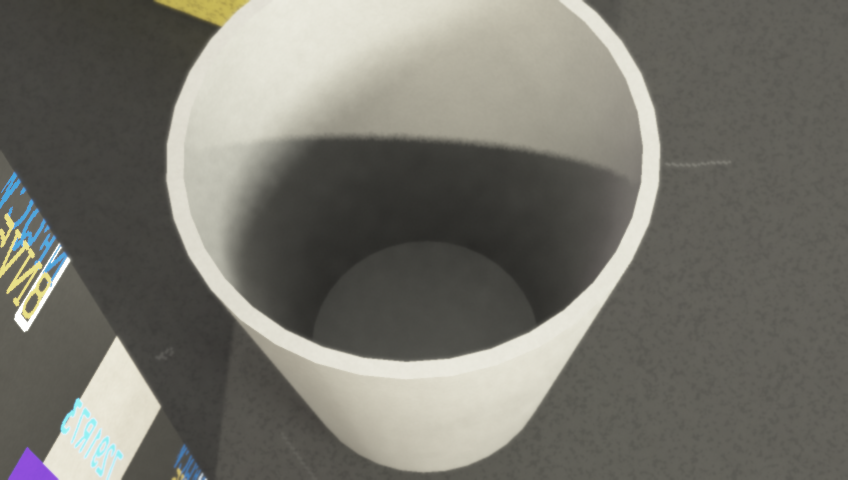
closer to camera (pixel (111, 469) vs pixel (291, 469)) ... pixel (111, 469)
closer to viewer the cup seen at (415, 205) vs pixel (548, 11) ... pixel (548, 11)
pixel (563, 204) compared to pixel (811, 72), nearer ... pixel (563, 204)
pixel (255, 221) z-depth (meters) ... 0.29
